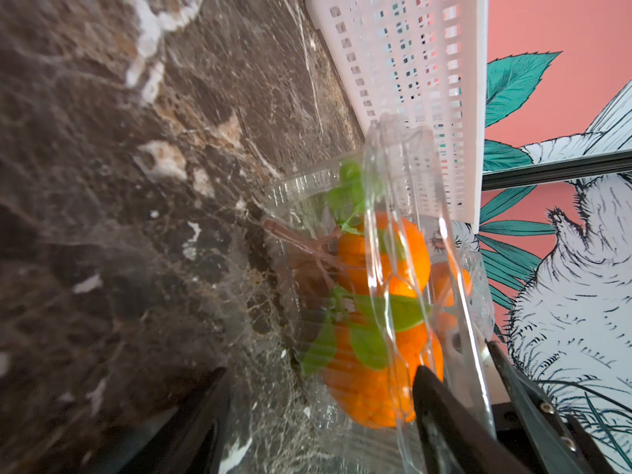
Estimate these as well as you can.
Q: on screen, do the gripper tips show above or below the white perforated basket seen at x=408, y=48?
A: below
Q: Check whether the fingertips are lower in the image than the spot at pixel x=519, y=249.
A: yes
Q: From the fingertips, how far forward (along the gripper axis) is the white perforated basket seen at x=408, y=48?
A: 16.5 cm
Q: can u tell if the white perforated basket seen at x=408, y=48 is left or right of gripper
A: right
